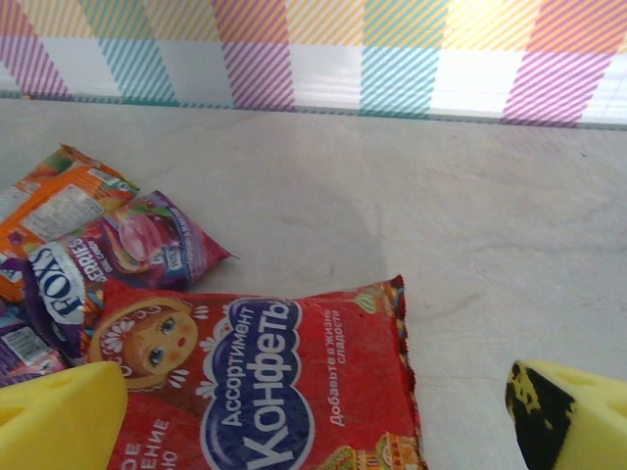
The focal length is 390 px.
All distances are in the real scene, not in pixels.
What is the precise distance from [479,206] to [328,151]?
0.575 ft

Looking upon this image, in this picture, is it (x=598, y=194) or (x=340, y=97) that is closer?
(x=598, y=194)

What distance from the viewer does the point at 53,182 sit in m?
0.392

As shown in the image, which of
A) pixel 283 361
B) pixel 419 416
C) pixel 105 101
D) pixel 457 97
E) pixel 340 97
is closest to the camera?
pixel 283 361

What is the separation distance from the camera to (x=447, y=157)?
16.92 inches

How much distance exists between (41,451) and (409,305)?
0.284 metres

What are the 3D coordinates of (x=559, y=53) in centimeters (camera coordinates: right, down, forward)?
(26.9, -19.6, 40.8)

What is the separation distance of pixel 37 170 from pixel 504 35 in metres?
0.521

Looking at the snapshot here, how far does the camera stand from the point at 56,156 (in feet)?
1.408

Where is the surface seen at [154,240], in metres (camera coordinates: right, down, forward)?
(-0.137, 0.004, 0.340)

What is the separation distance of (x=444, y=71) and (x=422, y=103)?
0.147 feet

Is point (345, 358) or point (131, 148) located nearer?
point (345, 358)

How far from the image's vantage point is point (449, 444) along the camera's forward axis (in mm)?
252

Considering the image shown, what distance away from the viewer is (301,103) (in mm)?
512

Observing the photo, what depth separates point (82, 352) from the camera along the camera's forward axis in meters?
0.260

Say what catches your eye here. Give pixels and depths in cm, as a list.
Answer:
- red packet [295,363]: 23.8 cm

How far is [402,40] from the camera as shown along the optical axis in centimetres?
42.8

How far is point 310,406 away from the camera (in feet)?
0.727
